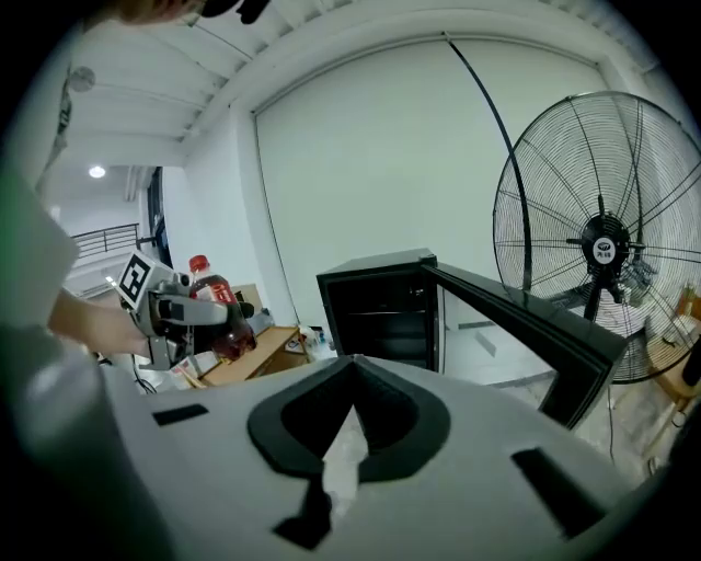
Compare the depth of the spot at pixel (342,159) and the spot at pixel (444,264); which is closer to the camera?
The spot at pixel (444,264).
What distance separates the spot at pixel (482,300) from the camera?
17 centimeters.
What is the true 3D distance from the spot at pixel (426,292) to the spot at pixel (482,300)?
23 centimeters.
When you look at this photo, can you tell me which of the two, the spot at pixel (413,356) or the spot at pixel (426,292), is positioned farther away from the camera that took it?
The spot at pixel (413,356).
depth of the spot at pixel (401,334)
83 centimeters.
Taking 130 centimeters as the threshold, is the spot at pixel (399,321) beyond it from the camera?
No.
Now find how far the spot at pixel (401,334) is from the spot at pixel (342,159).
114 centimeters.
